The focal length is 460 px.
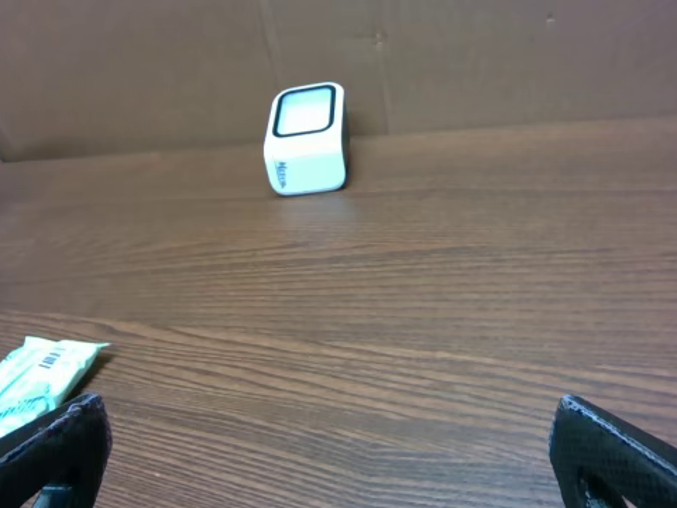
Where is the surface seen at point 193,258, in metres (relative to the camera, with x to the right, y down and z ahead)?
(-0.149, 0.005, 0.467)

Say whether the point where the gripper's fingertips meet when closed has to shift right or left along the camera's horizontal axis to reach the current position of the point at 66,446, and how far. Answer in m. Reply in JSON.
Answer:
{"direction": "left", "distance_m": 0.046}

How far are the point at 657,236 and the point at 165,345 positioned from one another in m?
0.404

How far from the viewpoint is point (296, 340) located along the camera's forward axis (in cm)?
34.6

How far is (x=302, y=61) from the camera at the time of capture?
0.613 metres

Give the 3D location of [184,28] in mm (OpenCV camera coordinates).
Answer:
(-217, -317, 633)

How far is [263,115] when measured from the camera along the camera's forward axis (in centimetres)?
67.9

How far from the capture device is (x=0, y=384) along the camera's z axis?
32.7cm

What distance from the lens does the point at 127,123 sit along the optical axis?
30.13 inches

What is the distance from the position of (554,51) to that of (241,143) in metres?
0.449

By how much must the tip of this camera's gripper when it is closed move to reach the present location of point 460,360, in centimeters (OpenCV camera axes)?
(8.3, 3.6, 20.9)

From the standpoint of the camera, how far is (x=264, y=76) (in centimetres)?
64.1

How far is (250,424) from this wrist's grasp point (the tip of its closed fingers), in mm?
220

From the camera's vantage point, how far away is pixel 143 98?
72.5 cm

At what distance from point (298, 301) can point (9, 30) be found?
0.732 meters

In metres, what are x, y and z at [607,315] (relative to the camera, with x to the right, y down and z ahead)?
(0.182, 0.042, 0.313)

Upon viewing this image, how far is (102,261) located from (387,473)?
39.7cm

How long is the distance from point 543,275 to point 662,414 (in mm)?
126

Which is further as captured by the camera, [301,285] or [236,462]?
[301,285]

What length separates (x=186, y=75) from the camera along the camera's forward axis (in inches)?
26.63

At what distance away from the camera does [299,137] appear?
50.6 centimetres

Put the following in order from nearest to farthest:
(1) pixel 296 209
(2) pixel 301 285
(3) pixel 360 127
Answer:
(2) pixel 301 285 → (1) pixel 296 209 → (3) pixel 360 127

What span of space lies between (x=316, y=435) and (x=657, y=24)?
53.4cm

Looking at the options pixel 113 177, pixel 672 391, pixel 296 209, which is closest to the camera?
pixel 672 391

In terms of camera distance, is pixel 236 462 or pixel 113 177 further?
pixel 113 177

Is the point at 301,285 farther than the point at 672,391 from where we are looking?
Yes

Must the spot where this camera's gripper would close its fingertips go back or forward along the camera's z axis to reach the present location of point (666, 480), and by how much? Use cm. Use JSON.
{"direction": "back", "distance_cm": 3.1}
